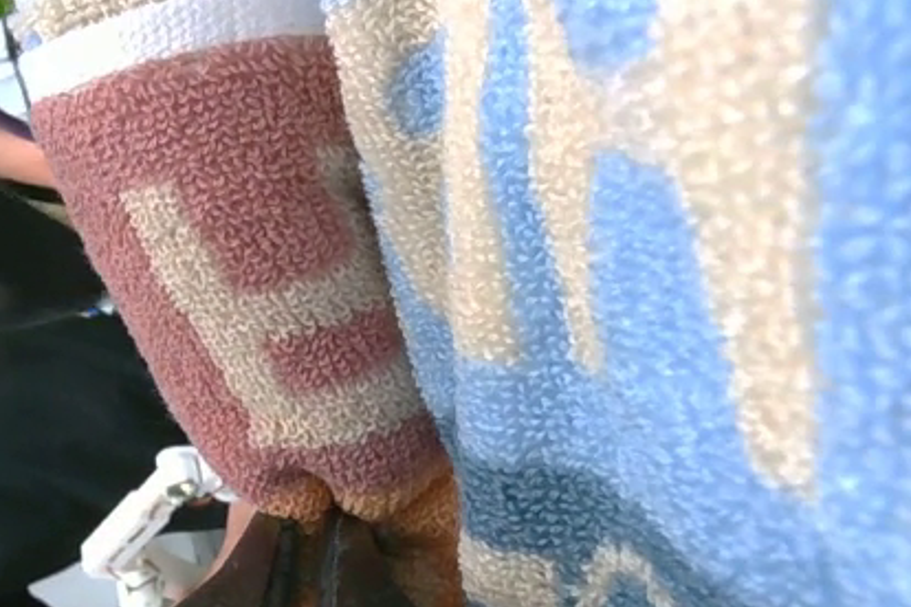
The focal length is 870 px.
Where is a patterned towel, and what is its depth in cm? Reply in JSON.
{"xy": [170, 27], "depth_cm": 10.8}
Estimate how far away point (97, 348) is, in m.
1.020
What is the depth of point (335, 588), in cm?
10.1
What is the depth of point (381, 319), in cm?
12.1
